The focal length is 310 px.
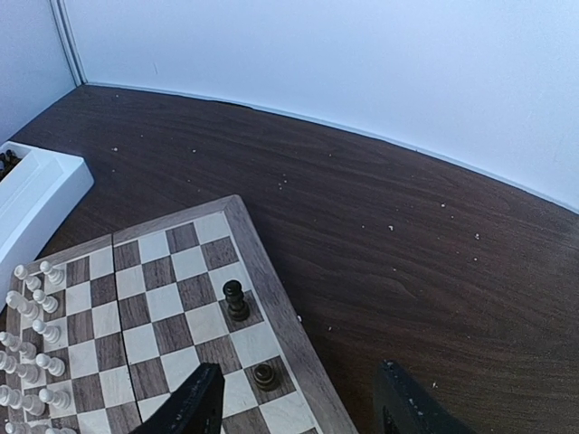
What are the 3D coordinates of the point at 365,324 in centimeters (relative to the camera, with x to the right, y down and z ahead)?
(6.4, 9.7, 25.7)

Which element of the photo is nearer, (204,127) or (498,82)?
(498,82)

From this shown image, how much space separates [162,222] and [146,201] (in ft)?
0.249

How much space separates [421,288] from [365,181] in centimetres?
15.6

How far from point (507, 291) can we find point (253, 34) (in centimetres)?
49.5

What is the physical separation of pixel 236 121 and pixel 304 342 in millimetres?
357

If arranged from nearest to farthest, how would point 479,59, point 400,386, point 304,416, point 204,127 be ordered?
point 400,386, point 304,416, point 479,59, point 204,127

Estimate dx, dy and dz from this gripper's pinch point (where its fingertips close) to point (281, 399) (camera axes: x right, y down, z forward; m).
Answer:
(-0.010, 0.077, 0.100)

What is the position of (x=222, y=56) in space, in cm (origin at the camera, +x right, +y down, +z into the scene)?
(-12.4, -27.2, 47.0)

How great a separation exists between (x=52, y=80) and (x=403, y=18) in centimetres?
80.3

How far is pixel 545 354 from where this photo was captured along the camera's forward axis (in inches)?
8.74

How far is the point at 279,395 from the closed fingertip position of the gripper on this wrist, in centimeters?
12.7

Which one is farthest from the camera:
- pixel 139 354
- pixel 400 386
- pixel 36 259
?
pixel 36 259

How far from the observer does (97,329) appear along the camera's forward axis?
0.702ft

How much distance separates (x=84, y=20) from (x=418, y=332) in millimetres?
842

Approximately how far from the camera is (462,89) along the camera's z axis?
0.362m

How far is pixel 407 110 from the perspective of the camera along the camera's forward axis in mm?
424

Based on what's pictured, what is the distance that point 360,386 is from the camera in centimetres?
22.0

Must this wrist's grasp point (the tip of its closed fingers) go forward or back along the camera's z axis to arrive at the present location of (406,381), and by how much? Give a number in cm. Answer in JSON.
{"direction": "back", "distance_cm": 1.7}

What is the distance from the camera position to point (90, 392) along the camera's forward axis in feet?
0.584

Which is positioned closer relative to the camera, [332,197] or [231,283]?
[231,283]

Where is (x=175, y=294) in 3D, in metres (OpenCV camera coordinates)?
(-0.101, 0.068, 0.244)

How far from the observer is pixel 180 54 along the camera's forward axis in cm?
49.2

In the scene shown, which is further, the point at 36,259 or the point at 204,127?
the point at 204,127

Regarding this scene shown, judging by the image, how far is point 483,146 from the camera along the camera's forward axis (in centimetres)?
40.6

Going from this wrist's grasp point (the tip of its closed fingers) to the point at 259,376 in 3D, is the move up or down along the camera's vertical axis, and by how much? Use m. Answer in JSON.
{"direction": "down", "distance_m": 0.046}

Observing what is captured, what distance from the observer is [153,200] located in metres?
0.349
